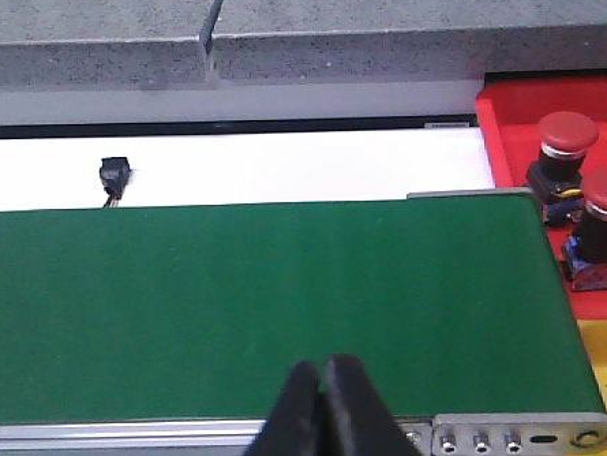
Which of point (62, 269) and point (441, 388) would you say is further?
point (62, 269)

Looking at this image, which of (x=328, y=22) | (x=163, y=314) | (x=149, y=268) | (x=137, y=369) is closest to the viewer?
(x=137, y=369)

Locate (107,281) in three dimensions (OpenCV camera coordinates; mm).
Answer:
(-108, 30, 373)

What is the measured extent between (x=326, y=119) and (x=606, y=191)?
267 millimetres

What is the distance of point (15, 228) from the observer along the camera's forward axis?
1.350 feet

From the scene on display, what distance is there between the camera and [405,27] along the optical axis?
0.511 m

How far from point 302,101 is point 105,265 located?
10.09 inches

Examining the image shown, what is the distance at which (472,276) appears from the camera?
1.168 ft

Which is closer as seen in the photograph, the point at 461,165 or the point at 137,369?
the point at 137,369

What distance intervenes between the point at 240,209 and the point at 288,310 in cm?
8.6

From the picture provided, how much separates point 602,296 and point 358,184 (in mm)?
197

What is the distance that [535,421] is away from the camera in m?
0.291

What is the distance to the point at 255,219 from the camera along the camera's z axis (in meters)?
0.401

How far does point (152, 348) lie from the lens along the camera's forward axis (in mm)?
338

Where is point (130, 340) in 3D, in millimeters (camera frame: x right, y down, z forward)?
(-87, 57, 342)

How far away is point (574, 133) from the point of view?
0.426 metres

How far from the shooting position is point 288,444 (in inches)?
3.32

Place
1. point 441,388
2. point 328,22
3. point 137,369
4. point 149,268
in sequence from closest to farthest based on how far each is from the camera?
1. point 441,388
2. point 137,369
3. point 149,268
4. point 328,22

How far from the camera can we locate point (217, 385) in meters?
0.318

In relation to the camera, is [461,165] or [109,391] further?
[461,165]

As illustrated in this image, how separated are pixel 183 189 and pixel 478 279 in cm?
27.2

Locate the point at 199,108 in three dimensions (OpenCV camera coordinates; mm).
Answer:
(-90, -104, 585)
